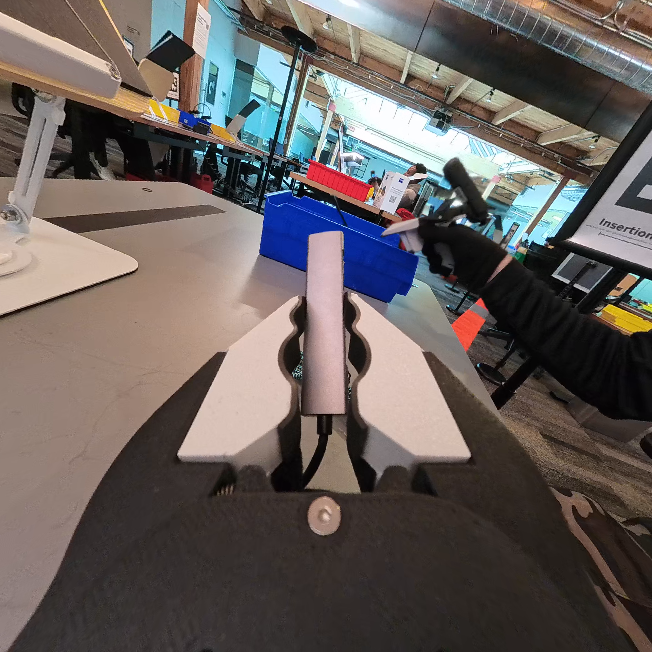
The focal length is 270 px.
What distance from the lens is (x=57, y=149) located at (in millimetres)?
2952

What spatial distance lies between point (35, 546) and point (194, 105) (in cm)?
496.2

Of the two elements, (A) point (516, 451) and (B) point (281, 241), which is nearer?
(A) point (516, 451)

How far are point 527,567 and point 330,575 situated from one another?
3.1 cm

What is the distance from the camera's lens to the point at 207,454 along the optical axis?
0.063 meters

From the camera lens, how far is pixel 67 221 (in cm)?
35.5

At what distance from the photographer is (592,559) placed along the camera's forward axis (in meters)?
0.267

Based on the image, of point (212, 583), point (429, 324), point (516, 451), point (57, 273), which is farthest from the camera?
point (429, 324)

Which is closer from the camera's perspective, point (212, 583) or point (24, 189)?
point (212, 583)

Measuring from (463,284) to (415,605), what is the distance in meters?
0.542

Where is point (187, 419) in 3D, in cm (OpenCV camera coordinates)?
(-3.6, 2.4, 7.1)

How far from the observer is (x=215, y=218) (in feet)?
1.963

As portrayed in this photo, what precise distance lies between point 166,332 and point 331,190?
65.52 inches

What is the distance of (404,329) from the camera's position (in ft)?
1.504

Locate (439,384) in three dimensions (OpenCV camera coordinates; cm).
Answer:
(3.4, 1.7, 8.1)

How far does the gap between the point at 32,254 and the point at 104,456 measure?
0.248 m

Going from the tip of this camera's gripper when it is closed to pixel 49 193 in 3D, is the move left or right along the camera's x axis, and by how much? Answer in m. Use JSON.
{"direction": "left", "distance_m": 0.413}

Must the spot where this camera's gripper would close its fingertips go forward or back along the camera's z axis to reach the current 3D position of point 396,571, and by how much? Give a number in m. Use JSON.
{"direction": "back", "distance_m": 0.109}

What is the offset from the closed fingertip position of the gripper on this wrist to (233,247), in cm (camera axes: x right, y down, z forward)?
(-16.5, -12.5, 33.9)

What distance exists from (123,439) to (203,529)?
0.514 feet

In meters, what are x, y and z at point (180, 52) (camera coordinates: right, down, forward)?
(-1.033, -1.944, 1.941)

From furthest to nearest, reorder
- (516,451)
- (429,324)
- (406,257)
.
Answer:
(429,324), (406,257), (516,451)

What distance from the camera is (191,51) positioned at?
2.001 meters

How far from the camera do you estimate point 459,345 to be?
48.4 centimetres

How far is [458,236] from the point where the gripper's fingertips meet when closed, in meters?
0.426

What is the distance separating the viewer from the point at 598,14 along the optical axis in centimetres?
279.1

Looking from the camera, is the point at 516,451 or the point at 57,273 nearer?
the point at 516,451
